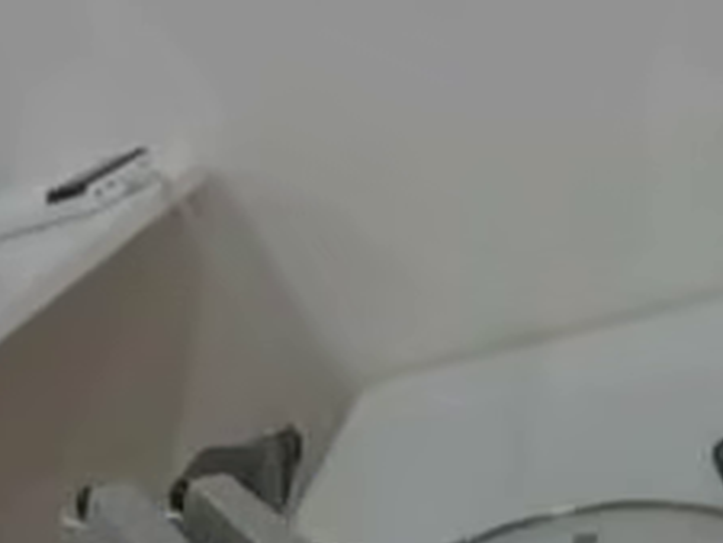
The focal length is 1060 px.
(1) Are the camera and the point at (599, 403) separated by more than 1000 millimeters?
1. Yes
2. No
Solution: 2
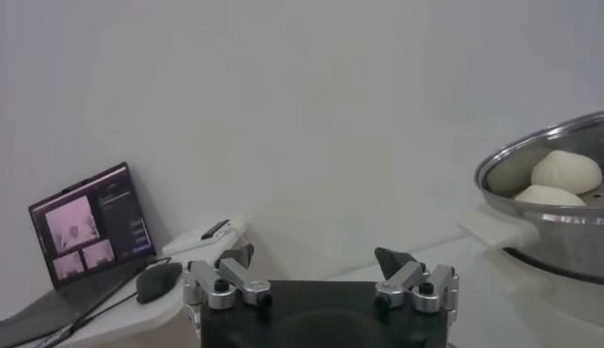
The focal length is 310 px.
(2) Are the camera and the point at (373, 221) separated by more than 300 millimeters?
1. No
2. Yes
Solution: 2
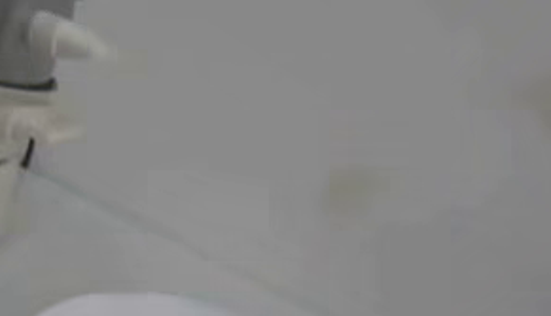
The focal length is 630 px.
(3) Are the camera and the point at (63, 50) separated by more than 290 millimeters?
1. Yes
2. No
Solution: 1
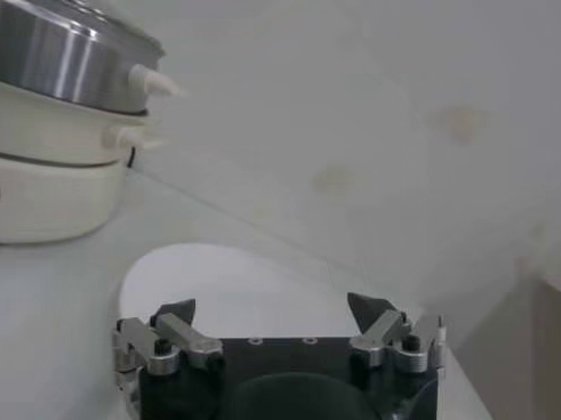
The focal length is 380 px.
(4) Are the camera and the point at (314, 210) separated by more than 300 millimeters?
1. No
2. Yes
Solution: 2
